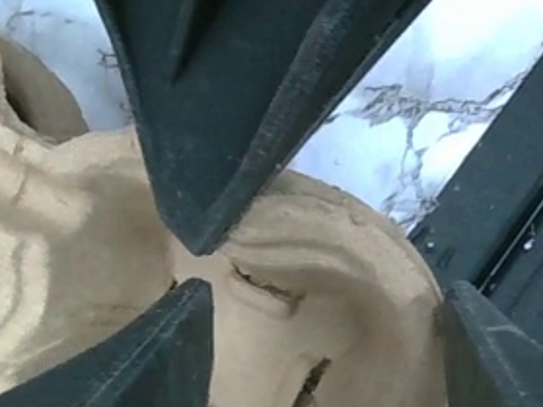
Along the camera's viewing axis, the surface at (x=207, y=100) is one hundred thirty-four millimetres out.
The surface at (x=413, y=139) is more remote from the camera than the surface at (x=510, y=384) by one hundred ninety-one millimetres.
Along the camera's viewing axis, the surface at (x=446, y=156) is two hundred eighty-one millimetres out.
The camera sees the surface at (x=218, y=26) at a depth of one hundred twenty-five millimetres.
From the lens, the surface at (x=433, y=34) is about two hundred eighty-five millimetres away.
